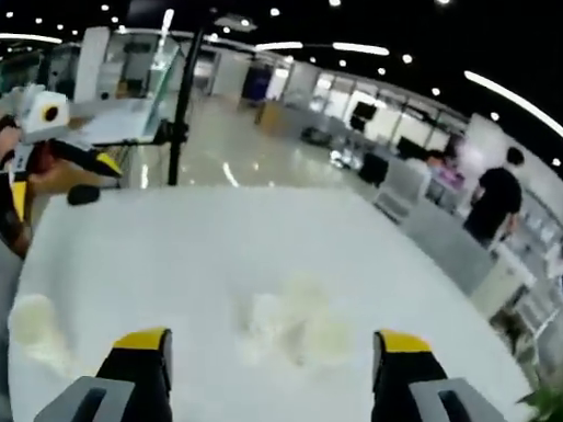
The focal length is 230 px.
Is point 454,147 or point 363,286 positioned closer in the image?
point 363,286

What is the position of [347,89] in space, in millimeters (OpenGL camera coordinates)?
(1762, 3239, -5403)

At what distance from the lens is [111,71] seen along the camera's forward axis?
3.934 metres

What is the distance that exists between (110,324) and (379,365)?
0.358 meters

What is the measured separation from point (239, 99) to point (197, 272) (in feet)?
21.875

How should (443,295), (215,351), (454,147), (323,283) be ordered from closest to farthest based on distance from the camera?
(215,351) < (323,283) < (443,295) < (454,147)

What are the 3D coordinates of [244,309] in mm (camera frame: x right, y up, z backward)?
(-62, -168, -369)

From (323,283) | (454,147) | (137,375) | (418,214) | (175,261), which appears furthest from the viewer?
(454,147)

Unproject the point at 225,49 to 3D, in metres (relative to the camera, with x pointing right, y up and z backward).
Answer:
(-1.535, 4.688, -5.400)

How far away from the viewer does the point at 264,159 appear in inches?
156.37

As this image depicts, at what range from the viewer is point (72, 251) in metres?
0.316

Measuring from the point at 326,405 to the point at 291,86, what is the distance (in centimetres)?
656.1

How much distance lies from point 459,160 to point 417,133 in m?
3.251

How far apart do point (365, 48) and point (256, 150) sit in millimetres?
2996

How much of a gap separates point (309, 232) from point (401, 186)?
1776mm

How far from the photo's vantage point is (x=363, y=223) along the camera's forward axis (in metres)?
0.827

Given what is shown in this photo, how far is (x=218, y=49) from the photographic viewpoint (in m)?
5.375

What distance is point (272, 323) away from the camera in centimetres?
27.9

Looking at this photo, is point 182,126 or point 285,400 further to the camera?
point 182,126

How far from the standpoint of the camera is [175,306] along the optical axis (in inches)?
12.81

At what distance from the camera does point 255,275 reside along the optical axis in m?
0.445

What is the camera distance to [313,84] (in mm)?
5618

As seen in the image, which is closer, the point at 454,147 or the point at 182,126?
the point at 182,126
